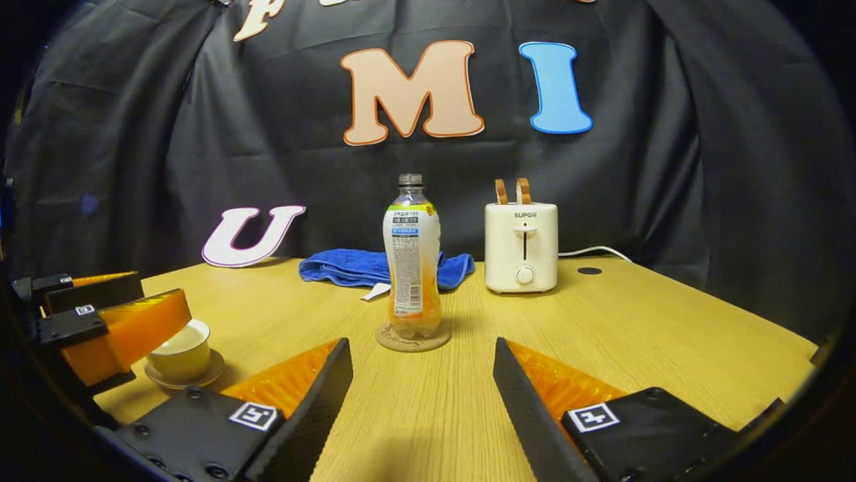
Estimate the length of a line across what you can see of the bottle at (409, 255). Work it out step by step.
Physical size ≈ 5.5 cm
Edge pixels: (387, 256), (438, 255)
Apparent size = √((438 - 387)² + (256 - 255)²) = 51 px
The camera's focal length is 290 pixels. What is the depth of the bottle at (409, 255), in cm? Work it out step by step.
Distance from the camera = focal length × physical size / apparent size = 290 × 5.5 / 51 = 31.3 cm
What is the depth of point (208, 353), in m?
0.189
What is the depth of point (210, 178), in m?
0.826
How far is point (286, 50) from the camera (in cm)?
75.6
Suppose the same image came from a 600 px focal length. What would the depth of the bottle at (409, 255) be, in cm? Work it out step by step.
Distance from the camera = focal length × physical size / apparent size = 600 × 5.5 / 51 = 64.7 cm
